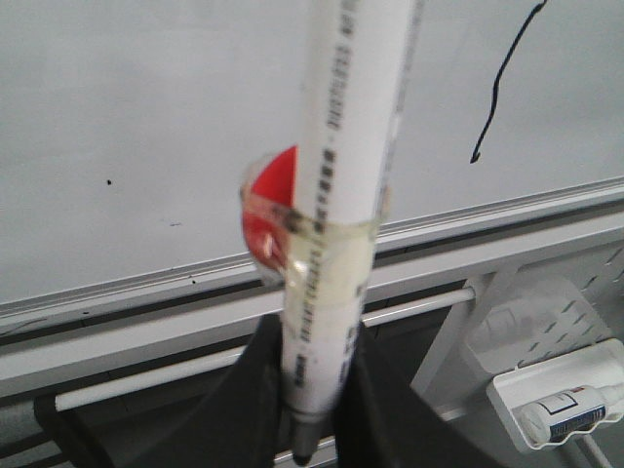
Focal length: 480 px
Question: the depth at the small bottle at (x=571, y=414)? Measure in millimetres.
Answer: ~536 mm

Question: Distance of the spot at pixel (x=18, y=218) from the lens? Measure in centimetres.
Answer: ~18 cm

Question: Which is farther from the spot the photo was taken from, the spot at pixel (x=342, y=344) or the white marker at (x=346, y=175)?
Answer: the spot at pixel (x=342, y=344)

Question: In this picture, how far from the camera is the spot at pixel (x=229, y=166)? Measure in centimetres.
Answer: ~20 cm

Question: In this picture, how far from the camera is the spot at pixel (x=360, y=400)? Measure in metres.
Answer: ~0.08 m

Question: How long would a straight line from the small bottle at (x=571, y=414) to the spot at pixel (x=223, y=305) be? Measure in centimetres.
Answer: ~46 cm

